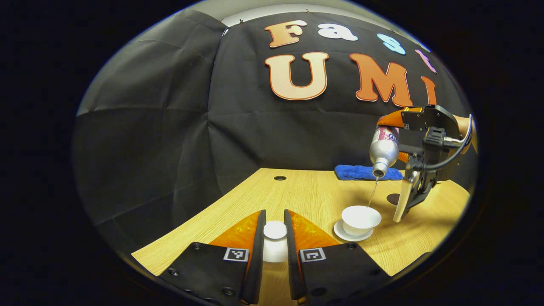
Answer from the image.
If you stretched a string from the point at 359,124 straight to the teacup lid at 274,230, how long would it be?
~64.2 cm
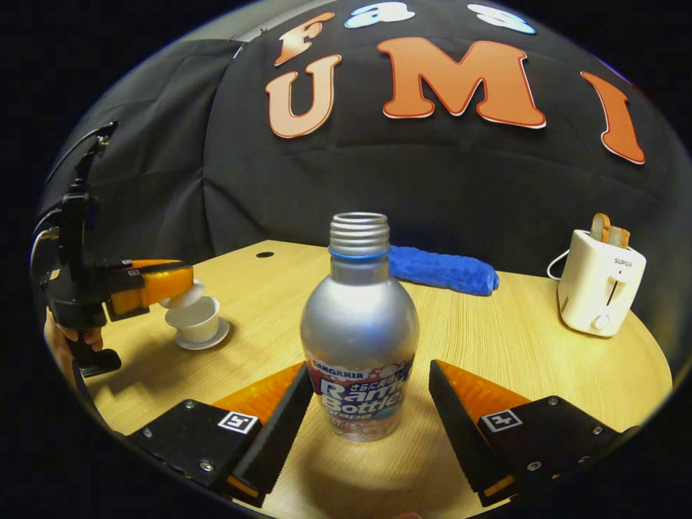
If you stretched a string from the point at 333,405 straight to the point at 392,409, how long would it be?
~3.7 cm
